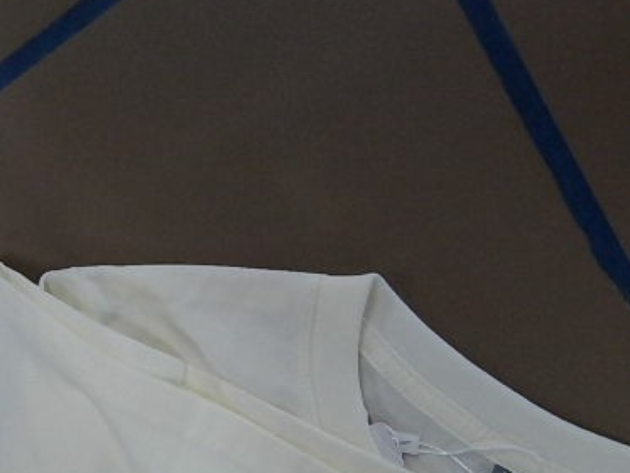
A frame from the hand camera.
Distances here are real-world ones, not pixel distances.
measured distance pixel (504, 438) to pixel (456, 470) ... 2.3 cm.
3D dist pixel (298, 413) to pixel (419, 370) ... 5.5 cm.
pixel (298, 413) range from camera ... 33.0 cm.
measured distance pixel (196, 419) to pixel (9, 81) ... 17.1 cm.
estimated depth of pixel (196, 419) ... 33.8 cm.
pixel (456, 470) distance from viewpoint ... 31.8 cm.
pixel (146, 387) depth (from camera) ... 34.1 cm.
